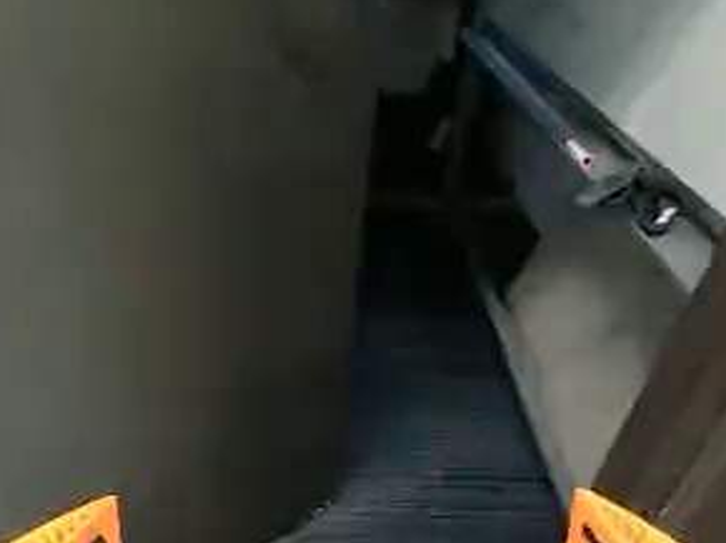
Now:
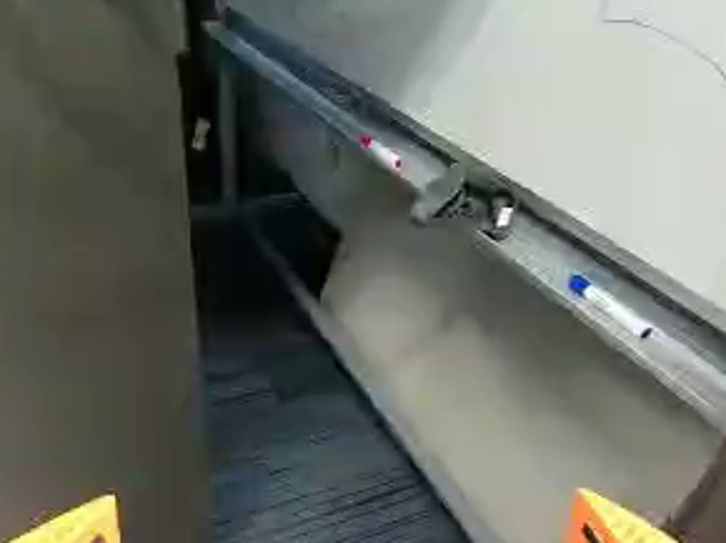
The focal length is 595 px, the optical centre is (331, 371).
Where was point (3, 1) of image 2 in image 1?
out of view
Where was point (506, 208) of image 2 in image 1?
[669, 208]
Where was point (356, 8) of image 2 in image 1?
[589, 17]
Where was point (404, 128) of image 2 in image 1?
[603, 131]
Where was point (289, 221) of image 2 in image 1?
[502, 224]
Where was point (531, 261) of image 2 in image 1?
[678, 259]
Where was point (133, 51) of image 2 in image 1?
[350, 20]
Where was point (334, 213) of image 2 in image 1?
[535, 215]
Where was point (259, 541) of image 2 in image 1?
[378, 479]
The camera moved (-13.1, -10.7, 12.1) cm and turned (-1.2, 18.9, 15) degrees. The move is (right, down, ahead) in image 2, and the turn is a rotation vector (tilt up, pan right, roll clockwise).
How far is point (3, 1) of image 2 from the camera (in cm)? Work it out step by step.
Same point in image 1: out of view, so can't triangulate
Depth ≈ 38.3 cm
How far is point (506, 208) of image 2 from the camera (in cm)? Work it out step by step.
Same point in image 1: (669, 208)
Lens distortion: small
Corrected for the turn = (669, 208) rotated by (1.2, -18.9, -15) degrees = (399, 163)
Shift in x = 399 − 506 = -107 px
Pixels from centre = 399 − 331 = 68 px
Depth = (focal length × move right − pixels from centre × move ahead) / shift = (595 × (-13.1) − 68 × 12.1) / (-107) = (-7794.5 − 822.8) / (-107) = -8617.3 / (-107) = 80.5 cm
